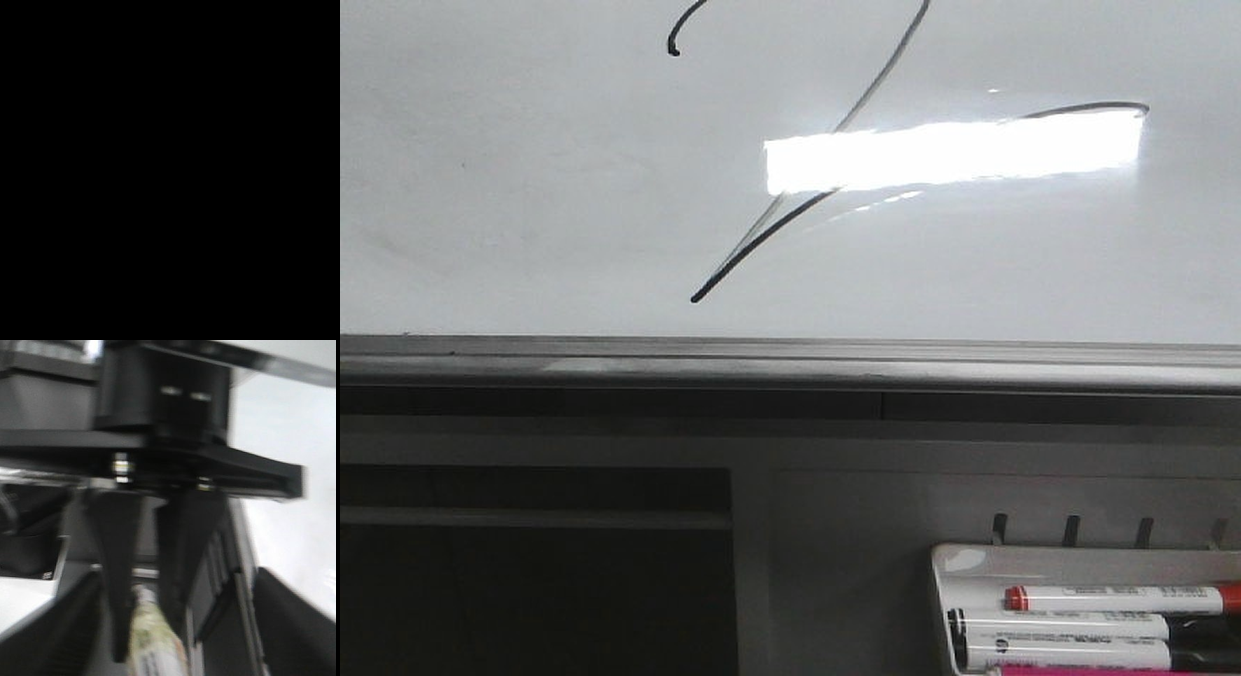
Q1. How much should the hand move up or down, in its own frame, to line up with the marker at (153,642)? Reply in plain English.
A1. 0.013 metres down in the wrist view.

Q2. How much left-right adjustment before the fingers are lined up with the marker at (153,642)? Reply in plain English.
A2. Looks like 0.010 metres to the left.

